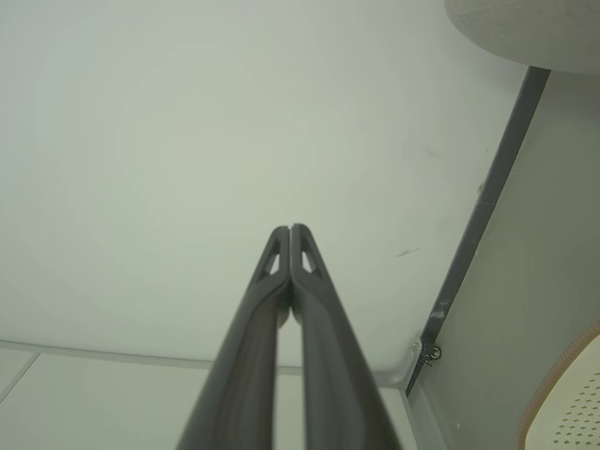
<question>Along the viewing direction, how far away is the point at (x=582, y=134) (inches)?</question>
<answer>23.2 inches.</answer>
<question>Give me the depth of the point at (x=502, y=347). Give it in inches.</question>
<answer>28.2 inches.</answer>
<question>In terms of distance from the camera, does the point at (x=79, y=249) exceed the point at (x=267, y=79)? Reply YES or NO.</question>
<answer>YES.</answer>
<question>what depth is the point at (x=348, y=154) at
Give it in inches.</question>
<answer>28.3 inches.</answer>
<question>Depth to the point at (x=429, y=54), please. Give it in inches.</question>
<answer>25.1 inches.</answer>
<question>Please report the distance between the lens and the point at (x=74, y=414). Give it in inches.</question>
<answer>29.8 inches.</answer>
